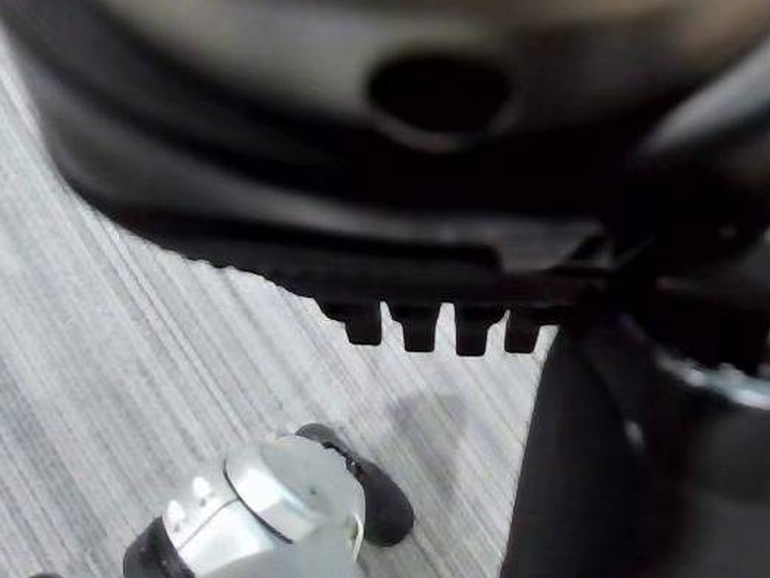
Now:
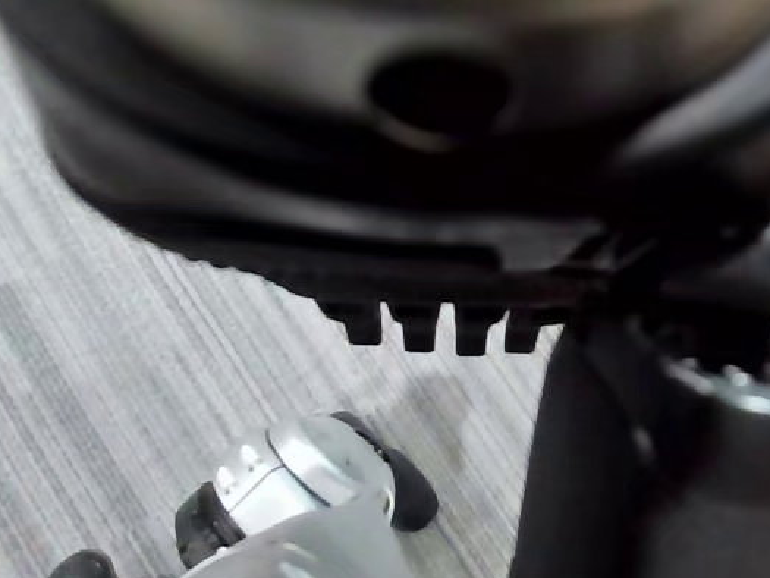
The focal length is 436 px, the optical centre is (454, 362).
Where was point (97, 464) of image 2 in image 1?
[55, 483]
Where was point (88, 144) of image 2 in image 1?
on the gripper
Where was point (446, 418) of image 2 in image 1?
[421, 428]
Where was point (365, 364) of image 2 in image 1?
[339, 375]
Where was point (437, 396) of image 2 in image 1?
[412, 406]
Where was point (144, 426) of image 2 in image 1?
[105, 442]
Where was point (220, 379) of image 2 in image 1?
[186, 392]
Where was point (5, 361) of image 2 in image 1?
out of view
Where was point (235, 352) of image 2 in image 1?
[202, 365]
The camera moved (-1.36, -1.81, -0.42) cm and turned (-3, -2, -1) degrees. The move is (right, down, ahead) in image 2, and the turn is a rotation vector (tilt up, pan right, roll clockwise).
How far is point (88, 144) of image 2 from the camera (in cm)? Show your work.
Match in image 1: it moves with the camera, so can't triangulate
Depth by eye ~ 4.4 cm
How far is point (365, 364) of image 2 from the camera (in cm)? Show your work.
Match in image 1: (339, 375)
Lens distortion: small
With the camera's turn undone = (339, 375) rotated by (3, 2, 1) degrees = (355, 350)
Shift in y = 350 - 364 = -14 px
Pixels from centre = 350 - 362 = -12 px
Depth = (focal length * move down - pixels from centre * move ahead) / shift = (436 * (-1.81) - (-12) * (-0.42)) / (-14) = (-789.16 - 5.04) / (-14) = -794.2 / (-14) = 56.7 cm
